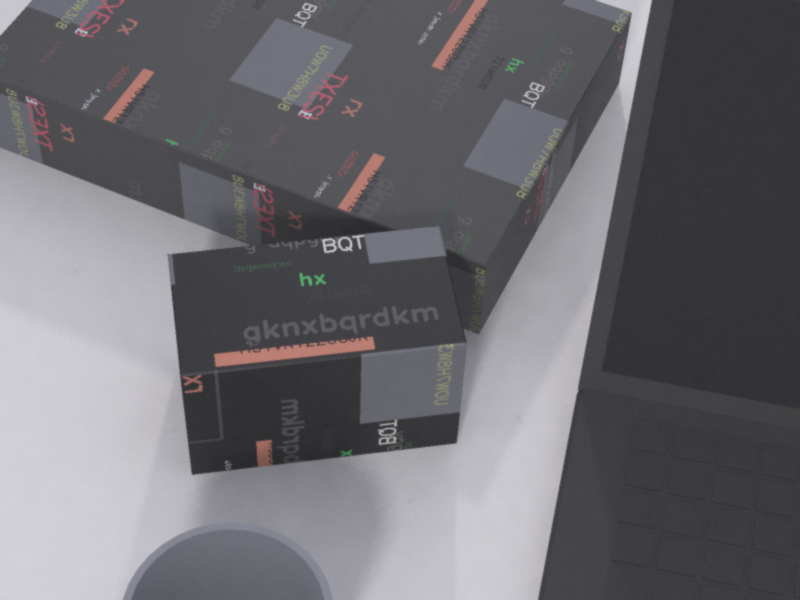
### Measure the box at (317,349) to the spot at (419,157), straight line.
roughly 13.8 cm

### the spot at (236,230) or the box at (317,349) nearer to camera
the box at (317,349)

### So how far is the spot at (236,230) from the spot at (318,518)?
roughly 16.0 cm

